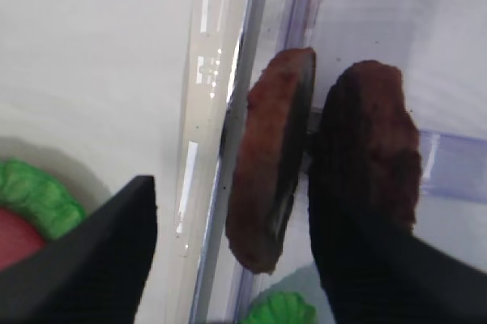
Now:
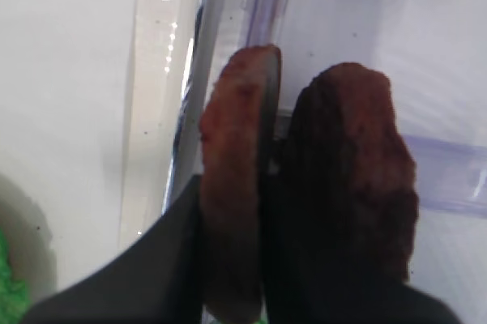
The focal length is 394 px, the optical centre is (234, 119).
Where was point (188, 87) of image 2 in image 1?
[234, 86]
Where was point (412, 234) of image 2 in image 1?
[415, 185]
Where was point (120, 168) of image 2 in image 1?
[175, 157]
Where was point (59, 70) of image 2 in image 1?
[129, 75]
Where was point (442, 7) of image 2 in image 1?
[453, 17]
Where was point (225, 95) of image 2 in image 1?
[269, 82]
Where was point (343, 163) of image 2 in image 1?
[361, 134]
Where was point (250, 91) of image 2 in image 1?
[289, 78]
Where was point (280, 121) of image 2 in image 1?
[313, 116]
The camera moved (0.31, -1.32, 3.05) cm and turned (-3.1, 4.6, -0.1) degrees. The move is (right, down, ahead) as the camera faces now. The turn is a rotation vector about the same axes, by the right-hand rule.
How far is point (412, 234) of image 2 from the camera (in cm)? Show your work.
Match in image 1: (415, 185)
Lens distortion: small
With the camera's turn undone = (415, 185) rotated by (3.1, -4.6, 0.1) degrees = (377, 162)
Parallax in y = 162 − 234 = -72 px
Pixels from centre = 162 − 119 = 43 px
Depth = (focal length × move down − pixels from centre × move ahead) / parallax = (394 × (-1.32) − 43 × 3.05) / (-72) = (-520.08 − 131.15) / (-72) = -651.23 / (-72) = 9.0 cm
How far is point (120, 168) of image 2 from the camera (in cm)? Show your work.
Match in image 1: (175, 157)
Lens distortion: small
With the camera's turn undone = (175, 157) rotated by (3.1, -4.6, 0.1) degrees = (142, 136)
Parallax in y = 136 − 168 = -32 px
Pixels from centre = 136 − 119 = 17 px
Depth = (focal length × move down − pixels from centre × move ahead) / parallax = (394 × (-1.32) − 17 × 3.05) / (-32) = (-520.08 − 51.85) / (-32) = -571.93 / (-32) = 17.9 cm
